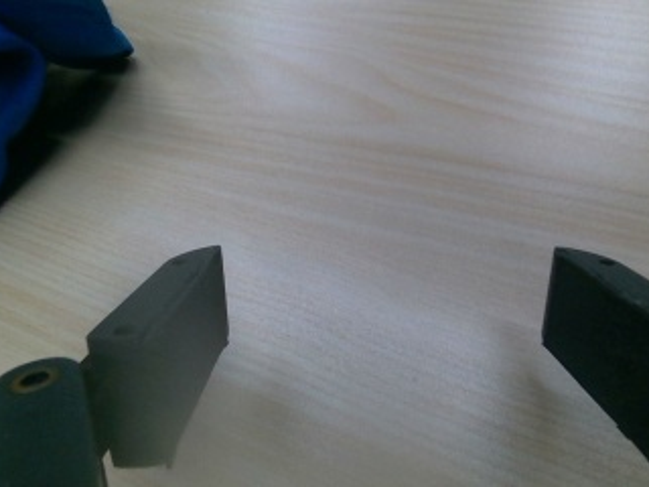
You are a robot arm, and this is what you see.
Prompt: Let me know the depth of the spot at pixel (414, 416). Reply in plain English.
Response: Depth: 108 mm.

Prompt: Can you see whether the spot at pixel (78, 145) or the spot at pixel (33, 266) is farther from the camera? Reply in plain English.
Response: My answer is the spot at pixel (78, 145).

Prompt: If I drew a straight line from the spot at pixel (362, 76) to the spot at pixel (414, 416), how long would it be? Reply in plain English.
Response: Approximately 126 mm.

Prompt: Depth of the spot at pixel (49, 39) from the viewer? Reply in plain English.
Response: Its depth is about 162 mm.

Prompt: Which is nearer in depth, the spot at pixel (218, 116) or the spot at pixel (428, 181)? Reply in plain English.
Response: Pretty sure it's the spot at pixel (428, 181).

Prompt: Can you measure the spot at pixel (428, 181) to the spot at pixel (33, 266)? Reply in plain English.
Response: Estimated: 131 mm.

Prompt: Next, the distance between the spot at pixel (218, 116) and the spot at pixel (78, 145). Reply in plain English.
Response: Approximately 54 mm.

